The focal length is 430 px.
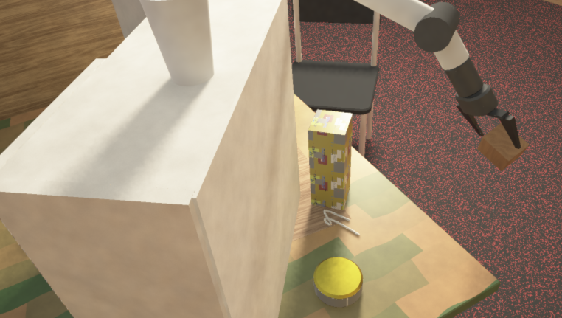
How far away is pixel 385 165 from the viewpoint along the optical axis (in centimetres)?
227.3

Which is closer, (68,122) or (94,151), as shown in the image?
(94,151)

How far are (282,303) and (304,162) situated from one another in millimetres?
374

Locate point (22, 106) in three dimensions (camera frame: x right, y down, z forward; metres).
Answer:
(-0.774, -0.157, 1.292)

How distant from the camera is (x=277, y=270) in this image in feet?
2.319

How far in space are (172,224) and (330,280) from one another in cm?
45.9

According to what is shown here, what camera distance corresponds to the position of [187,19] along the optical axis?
41.0 centimetres

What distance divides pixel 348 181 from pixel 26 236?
641mm

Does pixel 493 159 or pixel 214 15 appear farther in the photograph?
pixel 493 159

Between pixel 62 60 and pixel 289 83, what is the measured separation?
2.845 ft

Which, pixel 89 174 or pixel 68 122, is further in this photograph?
pixel 68 122

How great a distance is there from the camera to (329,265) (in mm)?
763

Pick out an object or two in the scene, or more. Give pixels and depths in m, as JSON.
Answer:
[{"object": "box", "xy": [330, 158], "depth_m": 0.824}, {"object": "cup", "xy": [181, 30], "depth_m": 0.415}, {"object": "can", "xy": [338, 282], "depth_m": 0.736}]

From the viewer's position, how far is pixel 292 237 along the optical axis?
2.813 feet

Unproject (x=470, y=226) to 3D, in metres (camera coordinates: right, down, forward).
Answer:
(0.843, 0.301, 1.924)

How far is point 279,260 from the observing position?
2.350 ft

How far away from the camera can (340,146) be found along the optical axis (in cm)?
79.8

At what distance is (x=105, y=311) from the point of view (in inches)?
18.35
